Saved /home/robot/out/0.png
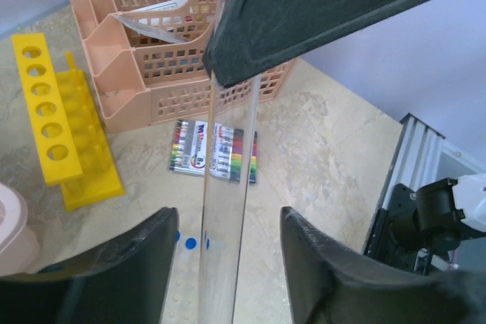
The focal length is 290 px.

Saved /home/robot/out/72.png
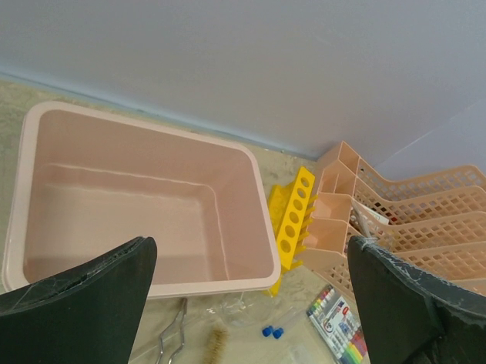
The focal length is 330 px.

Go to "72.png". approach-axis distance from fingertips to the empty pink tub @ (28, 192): 11.3 cm
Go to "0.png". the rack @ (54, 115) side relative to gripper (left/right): left
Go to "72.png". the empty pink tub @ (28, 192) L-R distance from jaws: left by 20.6 cm
